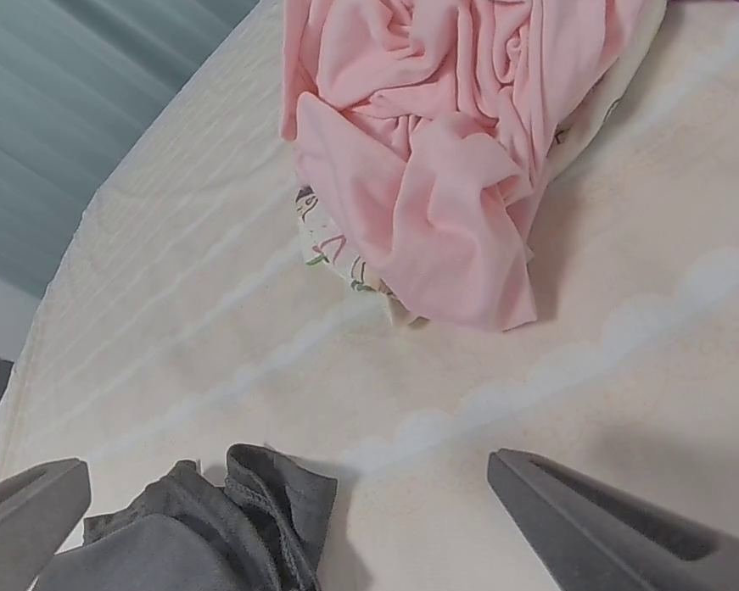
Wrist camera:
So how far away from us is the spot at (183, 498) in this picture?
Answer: The camera is 19.7 cm from the spot at (183, 498).
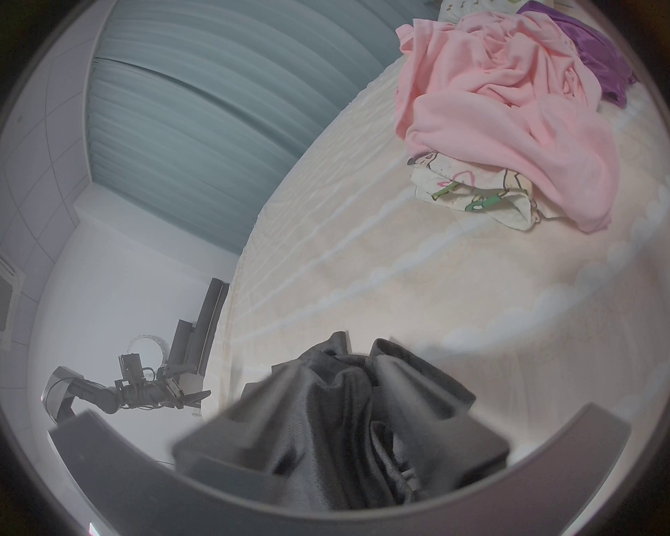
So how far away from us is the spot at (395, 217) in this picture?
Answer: The camera is 18.3 cm from the spot at (395, 217).
